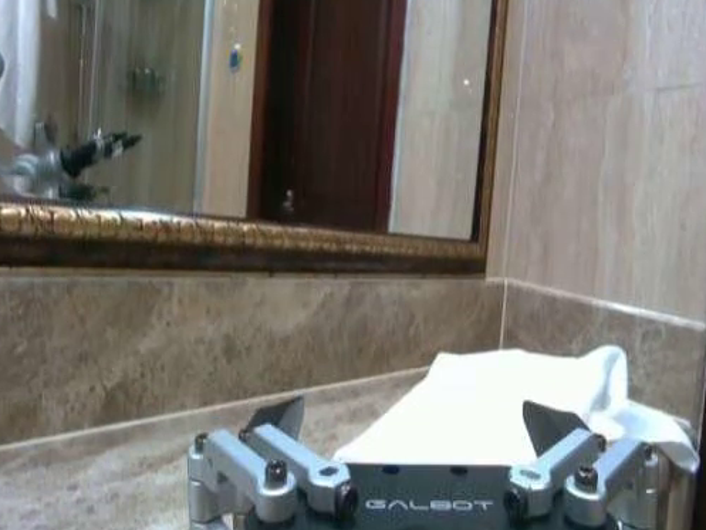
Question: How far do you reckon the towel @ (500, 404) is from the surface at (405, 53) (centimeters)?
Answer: It comes to 81.2 centimeters.

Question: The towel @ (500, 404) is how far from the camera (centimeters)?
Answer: Its depth is about 55.8 centimeters.

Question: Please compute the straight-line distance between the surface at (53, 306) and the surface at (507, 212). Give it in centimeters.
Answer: About 77.3 centimeters.

